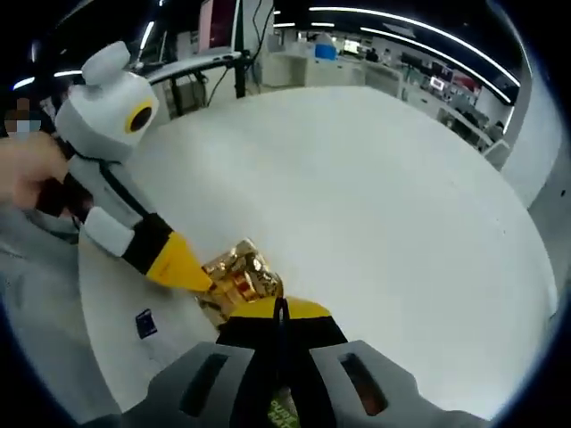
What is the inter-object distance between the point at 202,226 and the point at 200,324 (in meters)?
0.094

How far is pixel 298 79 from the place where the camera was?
2.606 metres

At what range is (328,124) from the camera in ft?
1.102

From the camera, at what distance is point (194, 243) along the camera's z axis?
0.162 meters

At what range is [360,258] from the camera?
159mm

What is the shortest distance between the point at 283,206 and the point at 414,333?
182 millimetres

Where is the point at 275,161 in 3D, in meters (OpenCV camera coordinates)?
(-0.010, -0.070, 0.244)

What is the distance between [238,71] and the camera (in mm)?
480

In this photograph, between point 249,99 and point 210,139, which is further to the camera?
point 249,99

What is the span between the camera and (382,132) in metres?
0.342

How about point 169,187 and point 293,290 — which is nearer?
point 293,290

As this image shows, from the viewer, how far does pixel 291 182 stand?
0.720 ft

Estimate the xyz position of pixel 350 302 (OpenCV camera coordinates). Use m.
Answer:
(0.054, 0.071, 0.133)

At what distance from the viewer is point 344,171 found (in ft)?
0.782

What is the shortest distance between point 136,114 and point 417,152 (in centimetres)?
44.7

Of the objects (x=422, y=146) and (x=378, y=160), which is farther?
(x=422, y=146)

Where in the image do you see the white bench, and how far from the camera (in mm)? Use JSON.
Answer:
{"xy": [384, 196], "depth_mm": 212}

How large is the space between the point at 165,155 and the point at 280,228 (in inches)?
9.30
